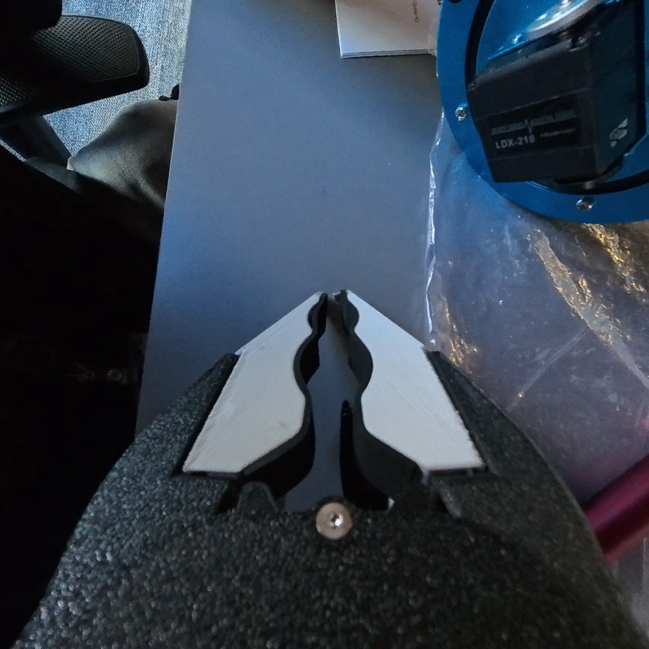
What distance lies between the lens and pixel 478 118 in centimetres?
11.2

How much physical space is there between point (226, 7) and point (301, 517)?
252 millimetres

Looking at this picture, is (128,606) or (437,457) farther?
(437,457)

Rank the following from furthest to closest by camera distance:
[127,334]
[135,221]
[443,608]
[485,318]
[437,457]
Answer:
[135,221] → [127,334] → [485,318] → [437,457] → [443,608]

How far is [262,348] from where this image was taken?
0.10 meters

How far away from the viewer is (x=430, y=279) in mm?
156

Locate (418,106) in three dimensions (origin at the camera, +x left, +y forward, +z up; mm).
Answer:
(-53, 169, 121)

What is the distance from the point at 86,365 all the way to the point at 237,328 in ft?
0.48

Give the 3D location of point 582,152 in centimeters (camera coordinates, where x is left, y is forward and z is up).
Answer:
(-8.3, 9.5, 5.5)

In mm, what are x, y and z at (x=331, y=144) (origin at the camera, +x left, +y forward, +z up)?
(-4, 167, 98)

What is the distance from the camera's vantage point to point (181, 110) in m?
0.17

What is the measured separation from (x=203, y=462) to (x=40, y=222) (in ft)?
0.79

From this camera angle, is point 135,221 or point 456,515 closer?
point 456,515

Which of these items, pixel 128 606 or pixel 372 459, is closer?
pixel 128 606

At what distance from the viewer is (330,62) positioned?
172mm

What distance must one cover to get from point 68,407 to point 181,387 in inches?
4.73

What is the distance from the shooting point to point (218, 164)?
6.53 inches

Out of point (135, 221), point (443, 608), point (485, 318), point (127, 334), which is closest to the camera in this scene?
point (443, 608)

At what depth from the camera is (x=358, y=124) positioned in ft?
0.55

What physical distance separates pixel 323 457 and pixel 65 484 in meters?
0.18

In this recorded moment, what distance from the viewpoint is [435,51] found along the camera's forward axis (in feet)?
0.56

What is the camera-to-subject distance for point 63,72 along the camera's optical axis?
11.58 inches

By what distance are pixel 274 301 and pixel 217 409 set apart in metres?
0.09
